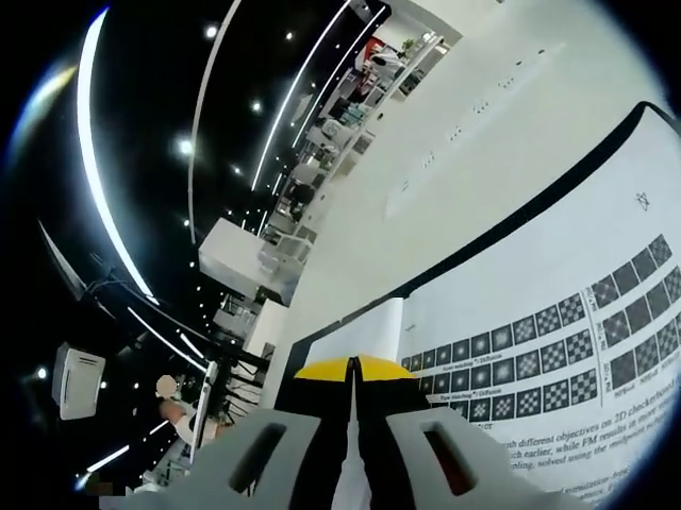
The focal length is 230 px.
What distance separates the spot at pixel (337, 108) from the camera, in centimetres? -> 409.8
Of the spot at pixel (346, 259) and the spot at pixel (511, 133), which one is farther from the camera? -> spot at pixel (346, 259)
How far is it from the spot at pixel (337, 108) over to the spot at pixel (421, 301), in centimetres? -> 519.4
